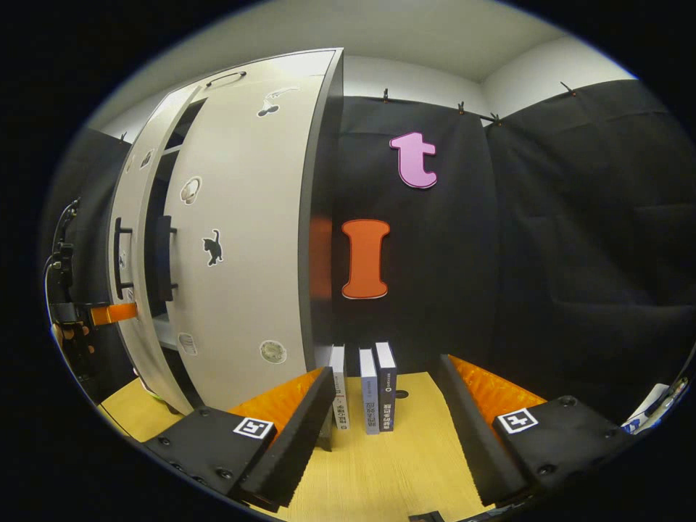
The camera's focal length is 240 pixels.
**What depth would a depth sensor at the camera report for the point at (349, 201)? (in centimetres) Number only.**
86.4

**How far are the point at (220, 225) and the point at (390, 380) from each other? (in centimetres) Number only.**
50.3

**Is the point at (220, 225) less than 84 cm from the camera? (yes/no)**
yes

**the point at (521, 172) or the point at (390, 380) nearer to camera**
point at (390, 380)

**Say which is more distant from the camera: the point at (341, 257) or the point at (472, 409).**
point at (341, 257)

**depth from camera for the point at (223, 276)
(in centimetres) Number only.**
34.9

